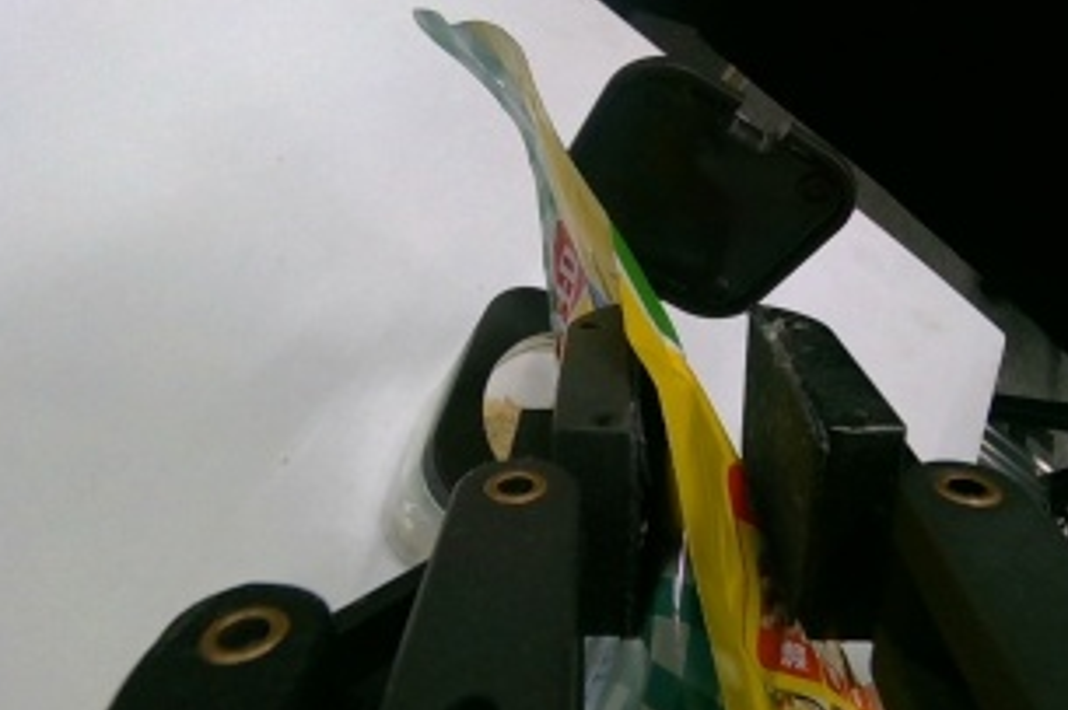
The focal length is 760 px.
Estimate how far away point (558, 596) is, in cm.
6.0
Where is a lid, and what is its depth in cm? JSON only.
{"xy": [709, 187], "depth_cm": 20.5}
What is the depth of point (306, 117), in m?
0.320
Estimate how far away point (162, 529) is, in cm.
23.6
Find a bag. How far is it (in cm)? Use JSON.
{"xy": [716, 519], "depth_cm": 9.1}
